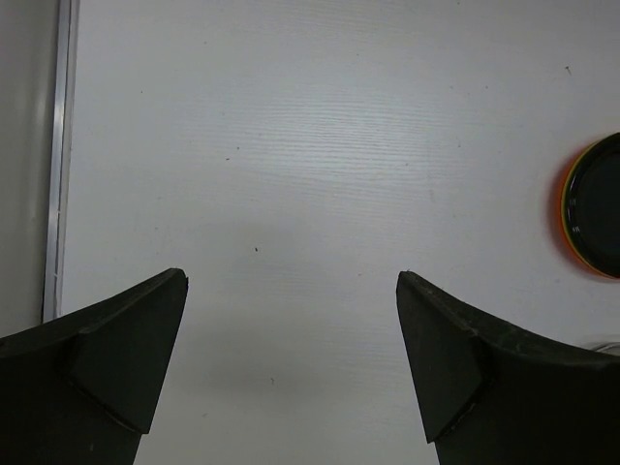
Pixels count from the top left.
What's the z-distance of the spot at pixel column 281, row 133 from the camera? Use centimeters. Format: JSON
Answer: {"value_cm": 39}
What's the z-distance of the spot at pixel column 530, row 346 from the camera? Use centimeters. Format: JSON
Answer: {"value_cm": 7}
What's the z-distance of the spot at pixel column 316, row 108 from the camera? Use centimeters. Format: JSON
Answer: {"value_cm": 39}
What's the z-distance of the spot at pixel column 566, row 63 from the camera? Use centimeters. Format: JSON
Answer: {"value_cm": 39}
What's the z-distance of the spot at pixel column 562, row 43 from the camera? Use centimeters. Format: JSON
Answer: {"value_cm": 39}
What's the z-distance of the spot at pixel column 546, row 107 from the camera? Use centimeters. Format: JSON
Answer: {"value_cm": 39}
